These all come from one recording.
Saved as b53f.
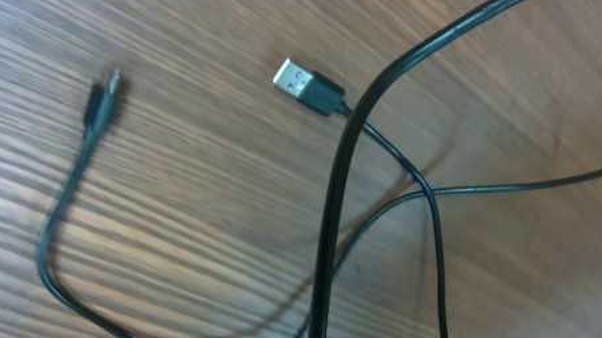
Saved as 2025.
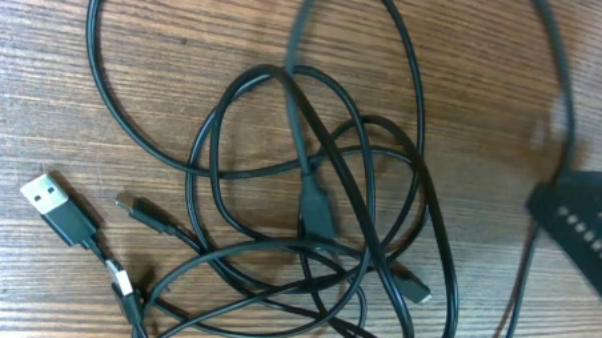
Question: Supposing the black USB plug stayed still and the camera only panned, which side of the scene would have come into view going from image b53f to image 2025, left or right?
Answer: right

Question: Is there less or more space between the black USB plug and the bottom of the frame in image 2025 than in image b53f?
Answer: less

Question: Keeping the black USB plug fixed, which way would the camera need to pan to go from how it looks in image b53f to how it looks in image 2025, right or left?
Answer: right

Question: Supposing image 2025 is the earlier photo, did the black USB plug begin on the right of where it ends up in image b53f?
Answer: no

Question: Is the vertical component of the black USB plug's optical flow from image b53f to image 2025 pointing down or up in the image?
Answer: down

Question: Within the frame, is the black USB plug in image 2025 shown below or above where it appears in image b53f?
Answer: below

